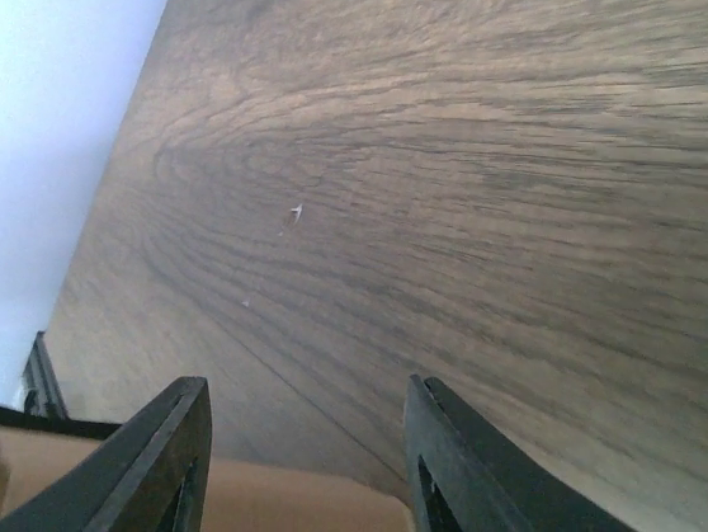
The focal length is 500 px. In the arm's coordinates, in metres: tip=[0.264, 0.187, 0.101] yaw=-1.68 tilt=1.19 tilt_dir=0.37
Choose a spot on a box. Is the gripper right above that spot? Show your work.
Box: at (13, 462)
Where the gripper would land: (539, 445)
Error right in the picture: about -0.070 m
Error up in the picture: about -0.009 m
Picture right, in the arm's axes = (cos(yaw), sin(yaw)) = (cos(-1.68), sin(-1.68)) = (-0.109, -0.994)
Picture up, in the arm's axes = (-sin(yaw), cos(yaw)) = (0.994, -0.109)
Move = error right * picture right + error up * picture up = -0.070 * (-0.109, -0.994) + (-0.009) * (0.994, -0.109) = (-0.001, 0.071) m
Goal = tip + move = (0.264, 0.187) + (-0.001, 0.071) = (0.263, 0.258) m
Length of the move = sqrt((-0.001)^2 + 0.071^2) = 0.071 m
Lined up (within 0.02 m)? 0.071 >= 0.02, so no
